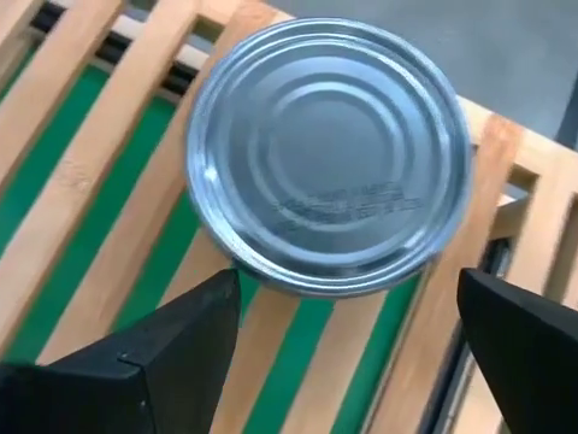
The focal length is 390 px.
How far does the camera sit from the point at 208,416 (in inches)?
3.34

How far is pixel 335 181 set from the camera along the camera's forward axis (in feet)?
0.359

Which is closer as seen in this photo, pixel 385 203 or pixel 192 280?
pixel 385 203

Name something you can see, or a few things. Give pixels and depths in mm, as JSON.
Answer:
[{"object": "tin", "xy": [328, 152], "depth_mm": 110}, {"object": "shelf", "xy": [59, 186], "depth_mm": 137}]

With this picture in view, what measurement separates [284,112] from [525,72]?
144.5 cm

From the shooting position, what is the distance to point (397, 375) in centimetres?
13.3

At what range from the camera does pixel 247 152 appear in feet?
0.358

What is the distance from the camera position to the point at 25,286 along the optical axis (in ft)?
0.431

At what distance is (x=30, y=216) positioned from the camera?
0.135m

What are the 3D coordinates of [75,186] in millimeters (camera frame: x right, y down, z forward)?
(-73, -10, 137)

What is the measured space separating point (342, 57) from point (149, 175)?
0.076 meters

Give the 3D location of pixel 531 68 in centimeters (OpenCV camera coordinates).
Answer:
(81.1, -49.7, 124.0)

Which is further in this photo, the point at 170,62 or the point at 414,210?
the point at 170,62

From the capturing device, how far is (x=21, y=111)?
0.460ft

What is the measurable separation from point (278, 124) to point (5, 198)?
4.21 inches

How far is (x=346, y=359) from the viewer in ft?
0.433

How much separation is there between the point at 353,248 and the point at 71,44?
0.126 metres
